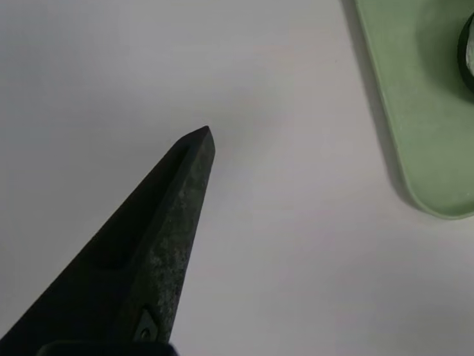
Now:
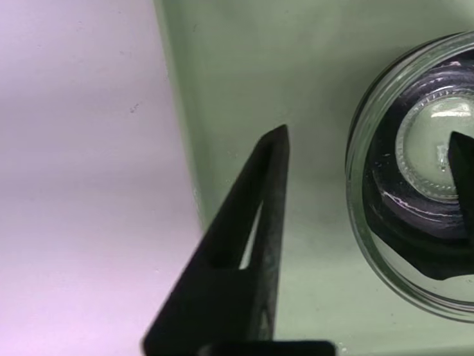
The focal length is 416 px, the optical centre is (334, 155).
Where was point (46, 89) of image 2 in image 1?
[286, 64]
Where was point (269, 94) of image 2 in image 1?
[404, 47]
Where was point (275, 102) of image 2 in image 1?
[408, 50]
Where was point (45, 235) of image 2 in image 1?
[286, 151]
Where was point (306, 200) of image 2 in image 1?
[431, 101]
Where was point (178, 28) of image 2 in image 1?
[355, 21]
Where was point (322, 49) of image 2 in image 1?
[426, 21]
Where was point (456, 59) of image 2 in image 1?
out of view
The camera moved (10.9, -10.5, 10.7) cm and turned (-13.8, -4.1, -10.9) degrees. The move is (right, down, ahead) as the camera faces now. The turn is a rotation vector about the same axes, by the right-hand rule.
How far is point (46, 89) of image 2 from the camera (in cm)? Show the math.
Match in image 1: (286, 64)
Lens distortion: small
Corrected for the turn = (286, 64) rotated by (13.8, 4.1, 10.9) degrees = (343, -53)
Disparity in x = 343 - 46 = 297 px
Pixels from centre = 343 - 334 = 9 px
Depth = (focal length * move right - pixels from centre * move ahead) / disparity = (416 * 10.9 - 9 * 10.7) / 297 = (4534.4 - 96.3) / 297 = 4438.1 / 297 = 14.9 cm
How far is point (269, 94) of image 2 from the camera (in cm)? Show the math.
Match in image 1: (404, 47)
Lens distortion: small
Corrected for the turn = (404, 47) rotated by (13.8, 4.1, 10.9) degrees = (475, -51)
Disparity in x = 475 - 269 = 206 px
Pixels from centre = 475 - 334 = 141 px
Depth = (focal length * move right - pixels from centre * move ahead) / disparity = (416 * 10.9 - 141 * 10.7) / 206 = (4534.4 - 1508.7) / 206 = 3025.7 / 206 = 14.7 cm
